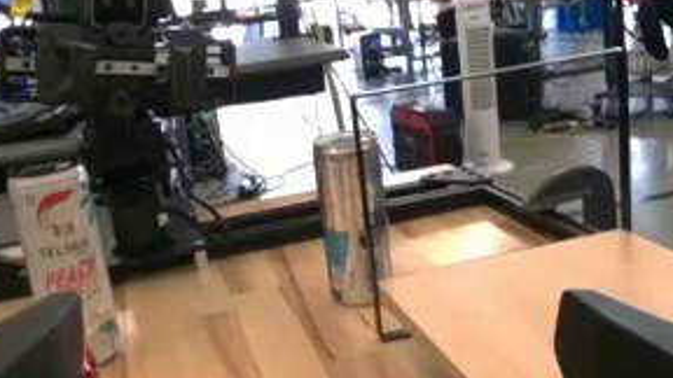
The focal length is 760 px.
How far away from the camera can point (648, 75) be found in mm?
5168

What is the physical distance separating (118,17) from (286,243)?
0.300 metres

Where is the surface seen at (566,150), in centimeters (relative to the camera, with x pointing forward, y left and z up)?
(422.2, -121.7, 20.7)

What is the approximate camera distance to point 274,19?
174.5 cm

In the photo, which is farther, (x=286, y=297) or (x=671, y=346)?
(x=286, y=297)

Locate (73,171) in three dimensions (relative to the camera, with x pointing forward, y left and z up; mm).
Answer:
(519, 186, 12)

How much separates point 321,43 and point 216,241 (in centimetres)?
64.0

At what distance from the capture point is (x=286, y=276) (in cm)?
69.8

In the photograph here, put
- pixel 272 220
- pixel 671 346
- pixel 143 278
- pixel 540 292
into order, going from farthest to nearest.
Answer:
pixel 272 220 → pixel 143 278 → pixel 540 292 → pixel 671 346

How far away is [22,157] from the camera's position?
114.0cm

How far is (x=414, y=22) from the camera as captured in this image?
16.722ft

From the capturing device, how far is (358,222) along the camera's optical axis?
59.6cm

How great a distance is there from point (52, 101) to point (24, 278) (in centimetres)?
25.7

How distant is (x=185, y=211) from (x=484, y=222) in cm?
31.0

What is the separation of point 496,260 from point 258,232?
293 millimetres

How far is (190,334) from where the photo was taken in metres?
0.597

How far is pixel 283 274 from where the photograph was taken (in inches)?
27.78

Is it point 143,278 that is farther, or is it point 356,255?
point 143,278

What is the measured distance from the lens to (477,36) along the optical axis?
4.011 metres

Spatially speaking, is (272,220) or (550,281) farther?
(272,220)

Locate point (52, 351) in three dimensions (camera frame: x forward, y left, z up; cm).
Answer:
(9.0, 3.5, -2.0)

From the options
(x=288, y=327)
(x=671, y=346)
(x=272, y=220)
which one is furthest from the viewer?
(x=272, y=220)
